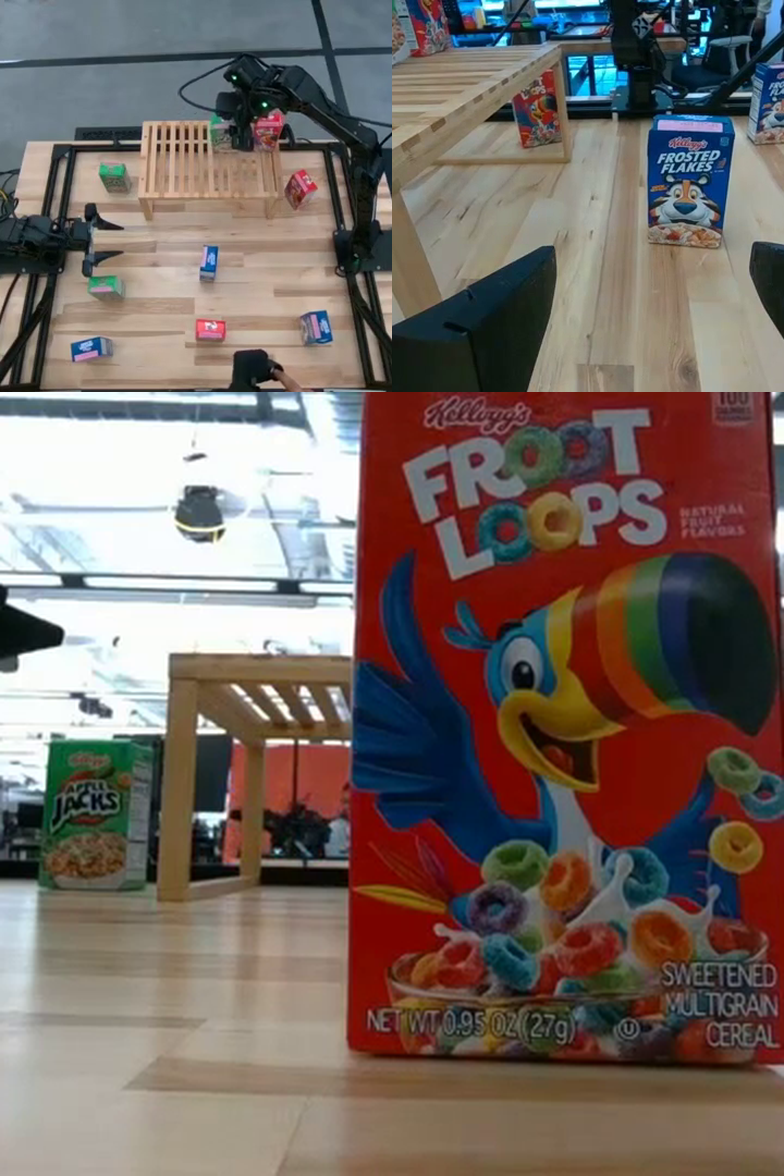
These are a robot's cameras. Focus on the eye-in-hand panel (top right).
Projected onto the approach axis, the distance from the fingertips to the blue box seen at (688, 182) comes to 22.3 centimetres.
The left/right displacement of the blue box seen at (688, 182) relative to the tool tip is 5.4 centimetres to the right.
